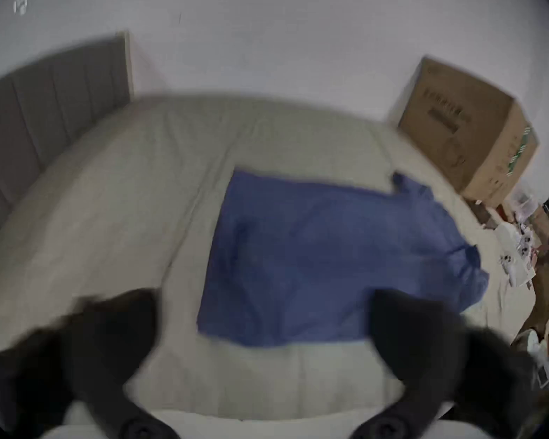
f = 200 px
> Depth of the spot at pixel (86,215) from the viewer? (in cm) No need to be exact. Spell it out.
twenty-seven centimetres
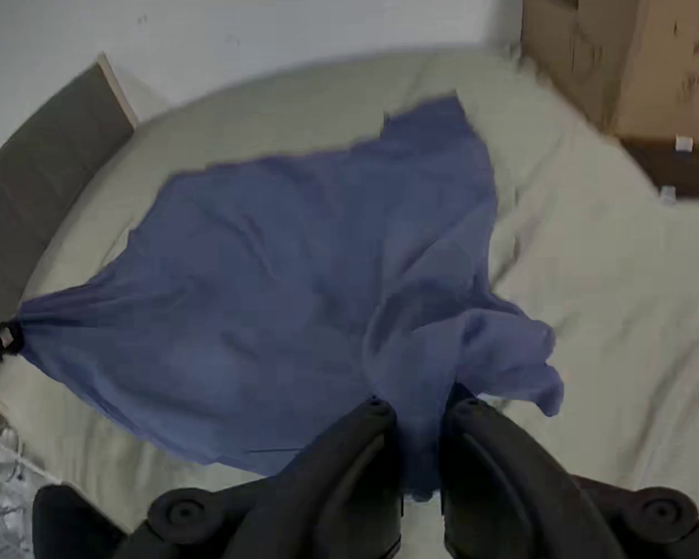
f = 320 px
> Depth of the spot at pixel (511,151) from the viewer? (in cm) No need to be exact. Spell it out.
forty centimetres
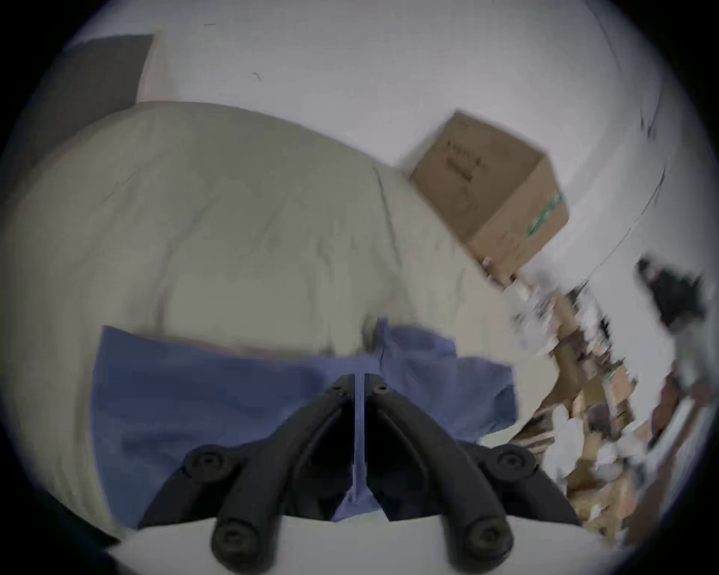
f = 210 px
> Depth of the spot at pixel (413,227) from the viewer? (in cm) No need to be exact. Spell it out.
fifty-four centimetres
